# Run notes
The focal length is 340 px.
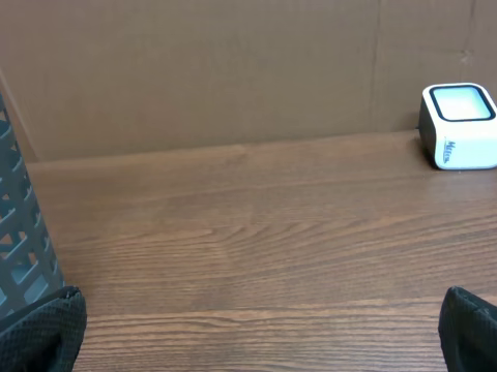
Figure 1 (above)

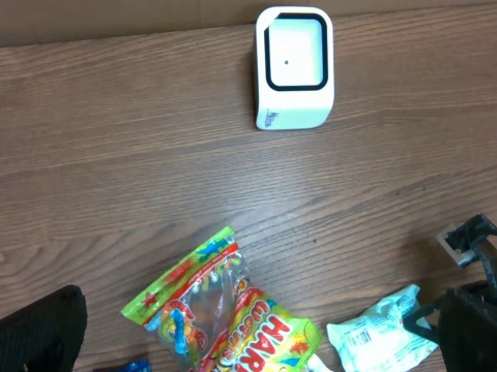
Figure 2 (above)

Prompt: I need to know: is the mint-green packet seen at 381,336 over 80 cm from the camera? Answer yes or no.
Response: no

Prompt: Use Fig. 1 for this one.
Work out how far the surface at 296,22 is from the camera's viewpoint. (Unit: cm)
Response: 53.5 cm or so.

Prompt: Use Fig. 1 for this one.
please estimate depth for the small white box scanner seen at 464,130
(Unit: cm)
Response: Roughly 43.8 cm.

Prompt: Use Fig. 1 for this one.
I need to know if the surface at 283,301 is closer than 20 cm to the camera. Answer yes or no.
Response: no

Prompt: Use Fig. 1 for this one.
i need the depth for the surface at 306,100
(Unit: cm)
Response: Approximately 59.4 cm.

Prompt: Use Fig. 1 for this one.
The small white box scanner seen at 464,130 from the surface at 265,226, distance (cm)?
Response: It's about 29.7 cm.

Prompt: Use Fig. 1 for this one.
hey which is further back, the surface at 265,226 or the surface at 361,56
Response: My answer is the surface at 361,56.

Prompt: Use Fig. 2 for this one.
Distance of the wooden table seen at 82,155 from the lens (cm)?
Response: 40.3 cm from the camera.

